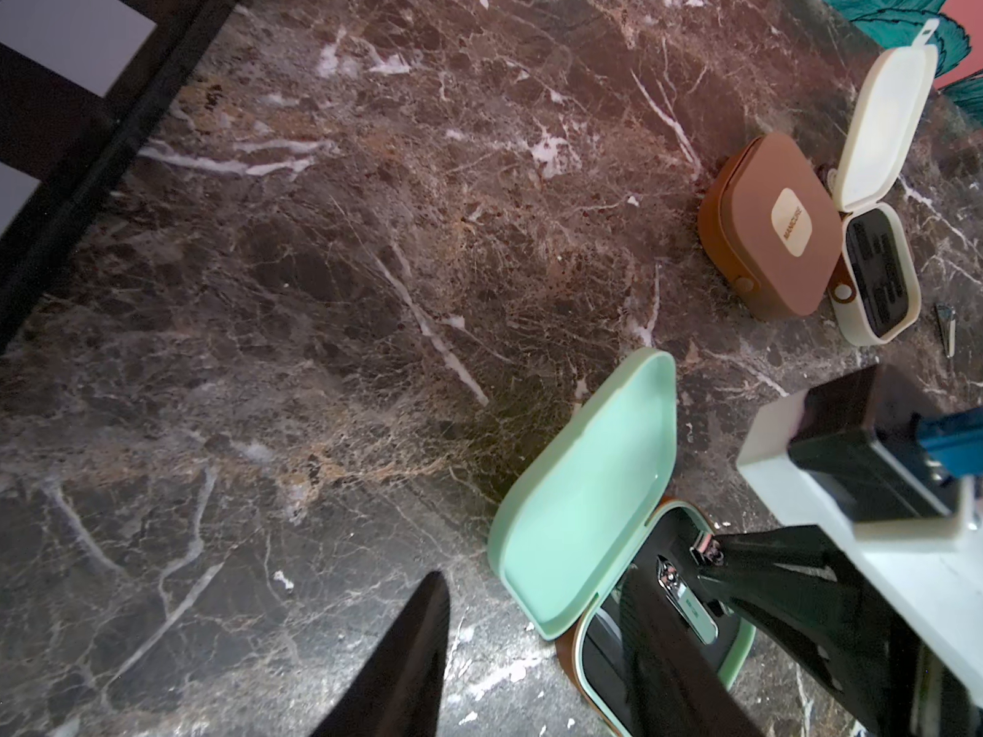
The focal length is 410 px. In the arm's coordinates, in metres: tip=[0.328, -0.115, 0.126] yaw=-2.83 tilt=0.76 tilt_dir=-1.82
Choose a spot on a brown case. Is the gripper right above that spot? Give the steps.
Brown case: pixel (765, 203)
Going straight down, the gripper lands at: (423, 509)
Error right in the picture: about 0.217 m
Error up in the picture: about 0.176 m
Picture right, in the arm's axes = (cos(yaw), sin(yaw)) = (cos(-2.83), sin(-2.83)) = (-0.952, -0.307)
Picture up, in the arm's axes = (-sin(yaw), cos(yaw)) = (0.307, -0.952)
Move = error right * picture right + error up * picture up = 0.217 * (-0.952, -0.307) + 0.176 * (0.307, -0.952) = (-0.153, -0.234) m
New position = tip + move = (0.328, -0.115) + (-0.153, -0.234) = (0.175, -0.349) m
Length of the move = sqrt((-0.153)^2 + (-0.234)^2) = 0.280 m
Lined up (within 0.02 m)? 0.280 >= 0.02, so no
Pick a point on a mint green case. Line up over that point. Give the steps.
Mint green case: pixel (622, 438)
Going straight down, the gripper lands at: (423, 509)
Error right in the picture: about 0.066 m
Error up in the picture: about 0.030 m
Picture right, in the arm's axes = (cos(yaw), sin(yaw)) = (cos(-2.83), sin(-2.83)) = (-0.952, -0.307)
Picture up, in the arm's axes = (-sin(yaw), cos(yaw)) = (0.307, -0.952)
Move = error right * picture right + error up * picture up = 0.066 * (-0.952, -0.307) + 0.030 * (0.307, -0.952) = (-0.054, -0.049) m
New position = tip + move = (0.328, -0.115) + (-0.054, -0.049) = (0.274, -0.164) m
Length of the move = sqrt((-0.054)^2 + (-0.049)^2) = 0.073 m
Lined up before moving (within 0.02 m)? 0.073 >= 0.02, so no
